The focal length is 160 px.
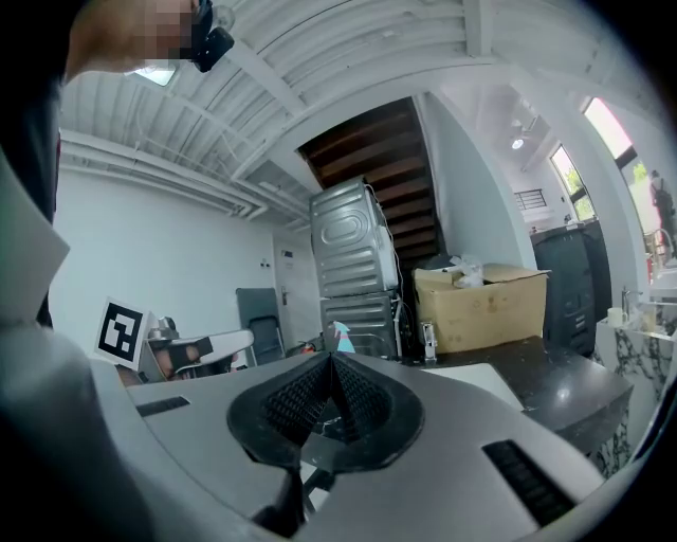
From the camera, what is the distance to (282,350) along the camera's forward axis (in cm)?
212.9

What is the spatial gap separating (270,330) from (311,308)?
1172 mm

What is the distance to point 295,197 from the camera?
2.379 meters

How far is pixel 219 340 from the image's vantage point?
15.1 centimetres

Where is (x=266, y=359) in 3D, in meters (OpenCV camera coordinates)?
(-0.909, 1.171, 1.836)

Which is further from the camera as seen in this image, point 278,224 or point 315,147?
point 278,224

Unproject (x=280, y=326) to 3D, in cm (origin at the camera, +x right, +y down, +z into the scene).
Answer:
(-88.6, 91.8, 243.3)

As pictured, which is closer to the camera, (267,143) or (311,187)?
(267,143)

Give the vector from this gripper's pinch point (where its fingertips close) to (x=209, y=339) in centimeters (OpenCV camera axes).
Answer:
(-13.4, 2.5, 3.8)

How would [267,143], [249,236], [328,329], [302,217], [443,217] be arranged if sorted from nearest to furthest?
1. [328,329]
2. [267,143]
3. [443,217]
4. [249,236]
5. [302,217]

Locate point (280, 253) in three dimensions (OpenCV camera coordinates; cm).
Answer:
(-97.9, -29.2, 276.4)

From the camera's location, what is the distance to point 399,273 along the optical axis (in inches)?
47.19

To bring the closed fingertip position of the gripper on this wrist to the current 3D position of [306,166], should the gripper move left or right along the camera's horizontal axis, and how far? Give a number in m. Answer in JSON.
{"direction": "left", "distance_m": 0.330}

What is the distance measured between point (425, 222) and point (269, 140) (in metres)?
2.131

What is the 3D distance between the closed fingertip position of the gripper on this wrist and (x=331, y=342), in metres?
1.073

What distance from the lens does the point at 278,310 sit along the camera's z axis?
2.480 m

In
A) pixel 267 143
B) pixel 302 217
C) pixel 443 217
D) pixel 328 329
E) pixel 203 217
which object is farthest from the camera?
pixel 302 217

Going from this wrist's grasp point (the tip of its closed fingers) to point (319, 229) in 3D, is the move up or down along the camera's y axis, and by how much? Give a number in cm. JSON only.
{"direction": "up", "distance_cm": 35.9}

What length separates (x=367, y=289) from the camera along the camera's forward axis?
0.988 m

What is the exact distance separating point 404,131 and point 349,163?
69.1 cm

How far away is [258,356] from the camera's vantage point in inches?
69.29

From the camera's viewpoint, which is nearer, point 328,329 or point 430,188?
point 328,329

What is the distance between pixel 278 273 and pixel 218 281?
40.30 inches

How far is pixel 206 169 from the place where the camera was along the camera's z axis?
1.479 meters

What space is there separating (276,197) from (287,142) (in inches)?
33.22

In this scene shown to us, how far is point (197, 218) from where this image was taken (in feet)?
5.282

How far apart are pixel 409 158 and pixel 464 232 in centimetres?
100.2
